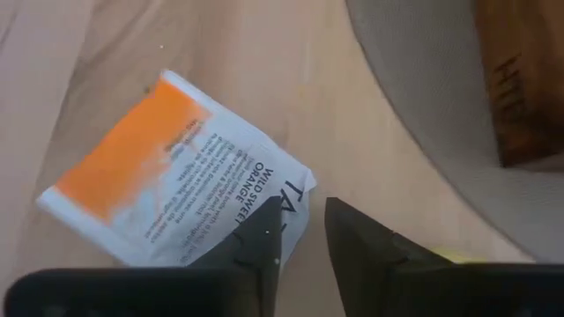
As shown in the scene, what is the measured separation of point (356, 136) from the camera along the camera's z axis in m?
0.13

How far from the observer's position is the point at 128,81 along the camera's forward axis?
12.1 cm

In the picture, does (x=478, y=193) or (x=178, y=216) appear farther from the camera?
(x=478, y=193)

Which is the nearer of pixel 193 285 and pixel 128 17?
pixel 193 285

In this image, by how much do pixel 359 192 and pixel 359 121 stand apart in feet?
0.11

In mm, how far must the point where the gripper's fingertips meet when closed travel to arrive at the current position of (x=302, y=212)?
8

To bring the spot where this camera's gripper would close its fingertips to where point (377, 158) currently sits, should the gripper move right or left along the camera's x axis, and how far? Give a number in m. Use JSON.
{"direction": "right", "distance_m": 0.033}

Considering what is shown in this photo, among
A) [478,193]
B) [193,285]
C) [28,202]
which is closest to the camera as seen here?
[193,285]

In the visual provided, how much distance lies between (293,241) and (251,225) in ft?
0.13

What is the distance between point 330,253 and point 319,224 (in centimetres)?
1.9

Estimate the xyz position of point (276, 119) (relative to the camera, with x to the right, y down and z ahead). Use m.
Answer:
(-0.002, -0.018, 0.126)

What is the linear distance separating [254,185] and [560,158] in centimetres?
12.3

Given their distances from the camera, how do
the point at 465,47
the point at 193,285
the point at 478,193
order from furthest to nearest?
the point at 465,47, the point at 478,193, the point at 193,285

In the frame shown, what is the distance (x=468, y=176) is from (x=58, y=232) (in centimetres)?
17.1

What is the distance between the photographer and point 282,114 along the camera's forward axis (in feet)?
0.42

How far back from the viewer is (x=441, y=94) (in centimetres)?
14.0

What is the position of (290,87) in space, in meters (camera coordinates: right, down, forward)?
(0.005, -0.033, 0.131)

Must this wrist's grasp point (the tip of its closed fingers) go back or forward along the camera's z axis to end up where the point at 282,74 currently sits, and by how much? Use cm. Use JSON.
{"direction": "forward", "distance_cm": 2.3}

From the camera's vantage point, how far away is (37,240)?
101 mm

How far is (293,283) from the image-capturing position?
0.358 feet

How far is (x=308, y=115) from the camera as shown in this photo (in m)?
0.13

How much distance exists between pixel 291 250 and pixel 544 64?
0.13 m

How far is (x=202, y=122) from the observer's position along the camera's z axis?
0.12 metres

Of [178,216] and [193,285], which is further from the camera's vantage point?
[178,216]

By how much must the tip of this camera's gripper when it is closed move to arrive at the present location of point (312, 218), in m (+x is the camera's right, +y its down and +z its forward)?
(0.003, 0.006, 0.008)

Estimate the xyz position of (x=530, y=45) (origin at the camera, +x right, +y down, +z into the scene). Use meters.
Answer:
(0.108, -0.049, 0.122)

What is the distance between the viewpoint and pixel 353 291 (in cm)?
7.9
